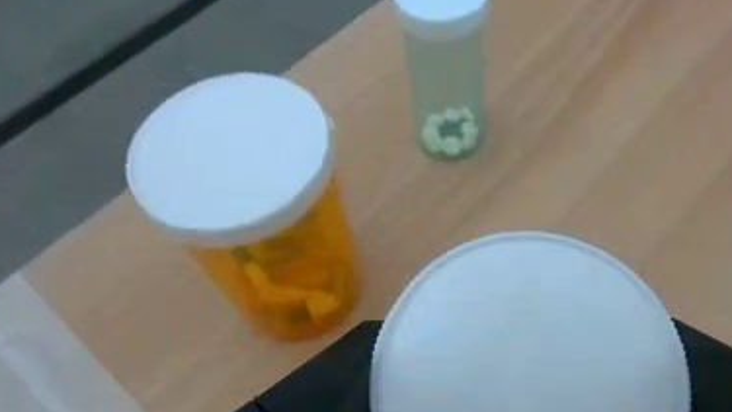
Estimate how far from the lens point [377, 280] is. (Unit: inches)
Around 7.6in
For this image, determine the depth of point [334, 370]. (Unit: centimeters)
Around 8.5cm
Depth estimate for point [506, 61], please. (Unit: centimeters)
Around 23.9cm
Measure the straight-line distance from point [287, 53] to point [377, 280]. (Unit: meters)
Around 1.582m
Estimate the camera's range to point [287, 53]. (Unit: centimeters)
Around 170.7cm
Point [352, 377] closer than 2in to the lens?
No
